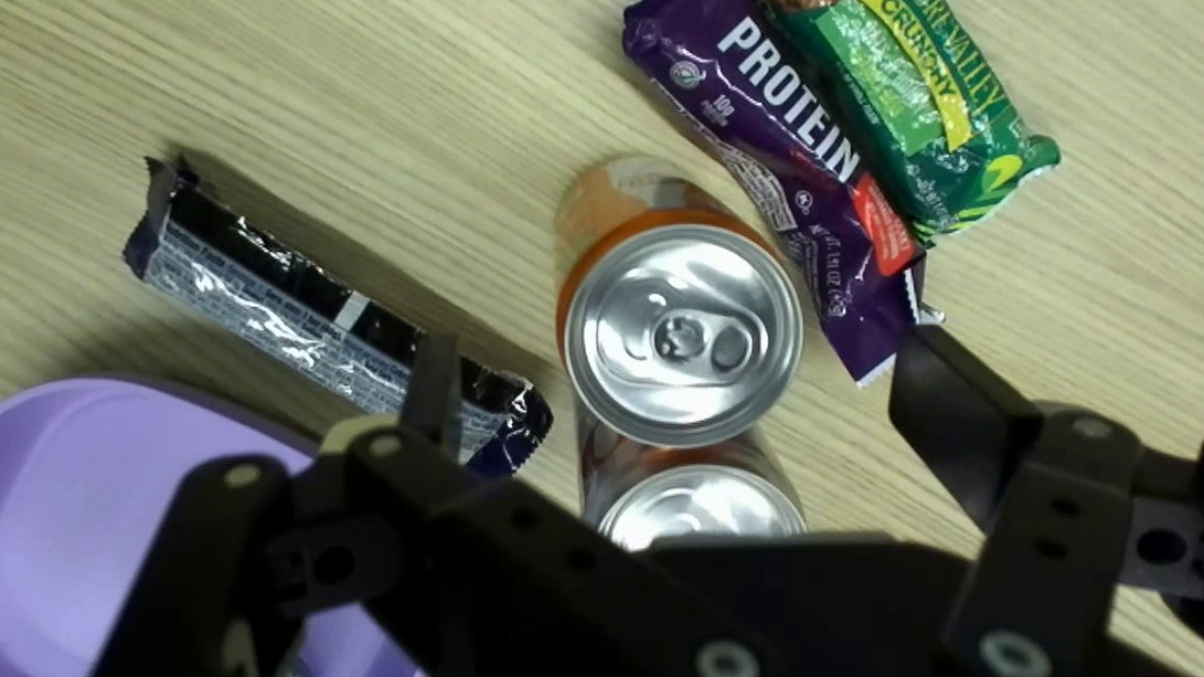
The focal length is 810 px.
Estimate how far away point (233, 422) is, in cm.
27.0
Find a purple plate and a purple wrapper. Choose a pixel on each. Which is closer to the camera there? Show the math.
Purple plate: at (70, 465), depth ≈ 30.7 cm
Purple wrapper: at (702, 45), depth ≈ 23.8 cm
Depths: 23.8 < 30.7
Closer: purple wrapper
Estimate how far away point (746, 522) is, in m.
0.19
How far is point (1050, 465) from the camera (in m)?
0.10
